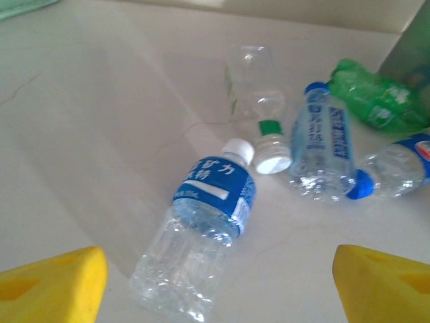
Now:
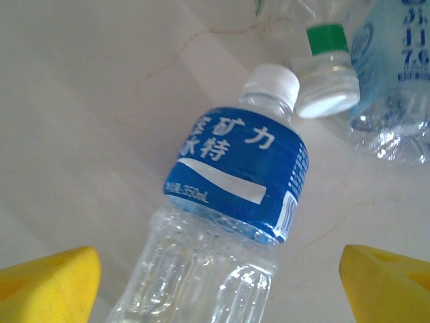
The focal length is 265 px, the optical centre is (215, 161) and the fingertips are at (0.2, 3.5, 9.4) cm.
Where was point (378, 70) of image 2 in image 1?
[300, 144]
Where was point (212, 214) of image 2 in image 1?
[199, 204]
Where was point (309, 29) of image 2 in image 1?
[259, 122]
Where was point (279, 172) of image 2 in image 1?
[235, 186]
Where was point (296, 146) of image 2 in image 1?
[246, 175]
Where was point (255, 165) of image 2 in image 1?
[223, 181]
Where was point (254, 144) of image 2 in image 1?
[223, 171]
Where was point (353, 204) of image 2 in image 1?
[294, 227]
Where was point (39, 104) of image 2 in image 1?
[96, 157]
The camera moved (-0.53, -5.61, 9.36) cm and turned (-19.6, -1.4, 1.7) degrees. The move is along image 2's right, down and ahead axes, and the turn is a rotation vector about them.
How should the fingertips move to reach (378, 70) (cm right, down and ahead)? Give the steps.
Same point in image 1: (300, 144)
Lens distortion: small
With the camera's turn undone = (300, 144) rotated by (19.6, 1.4, -1.7) degrees = (313, 43)
Disparity in x = 313 - 378 = -65 px
Pixels from centre = 313 - 215 = 98 px
Depth = (focal length * move right - pixels from centre * move ahead) / disparity = (265 * (-0.53) - 98 * 9.36) / (-65) = (-140.45 - 917.28) / (-65) = -1057.73 / (-65) = 16.3 cm
Right of the camera ≈ 10.2 cm
Down from the camera ≈ -5.7 cm
Offset = (right, down, depth) - fingertips = (10.2, -5.7, 16.3) - (0.2, 3.5, 9.4) = (10.0, -9.2, 6.9) cm
Would the fingertips close on that exact spot? no
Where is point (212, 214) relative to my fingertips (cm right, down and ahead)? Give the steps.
Same point in image 1: (199, 204)
Lens distortion: small
With the camera's turn undone = (199, 204) rotated by (19.6, 1.4, -1.7) degrees = (205, 113)
Disparity in y = 113 - 214 = -101 px
Pixels from centre = 113 - 161 = -48 px
Depth = (focal length * move down - pixels from centre * move ahead) / disparity = (265 * (-5.61) - (-48) * 9.36) / (-101) = (-1486.65 - (-449.28)) / (-101) = -1037.37 / (-101) = 10.3 cm
Right of the camera = (x - centre x) * depth / focal length = (212 - 215) * 10.3 / 265 = -0.1 cm
Down from the camera = (y - centre y) * depth / focal length = (214 - 161) * 10.3 / 265 = 2.1 cm
Offset = (right, down, depth) - fingertips = (-0.1, 2.1, 10.3) - (0.2, 3.5, 9.4) = (-0.3, -1.4, 0.9) cm
Would the fingertips close on that exact spot? maybe
